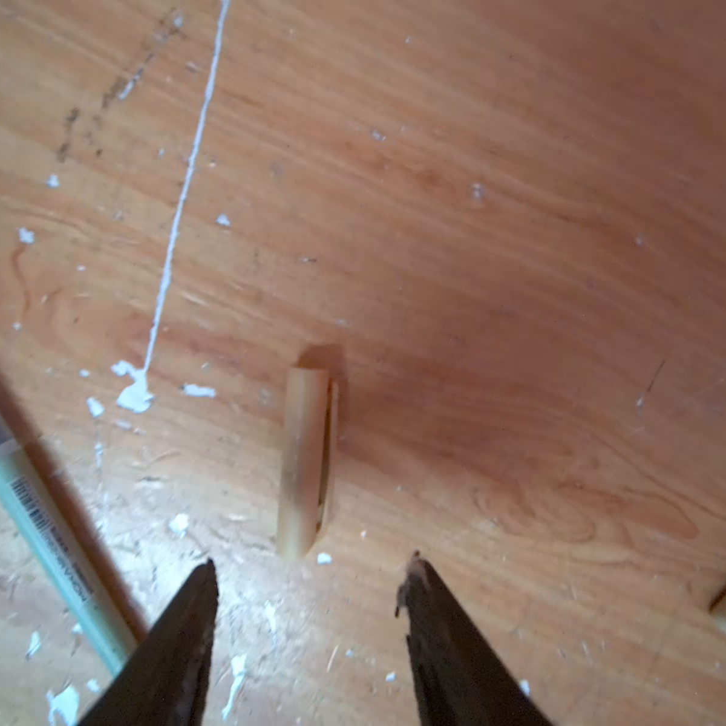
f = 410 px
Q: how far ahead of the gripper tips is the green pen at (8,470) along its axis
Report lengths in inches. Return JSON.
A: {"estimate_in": 1.5}
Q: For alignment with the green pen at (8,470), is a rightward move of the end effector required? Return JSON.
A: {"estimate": false}
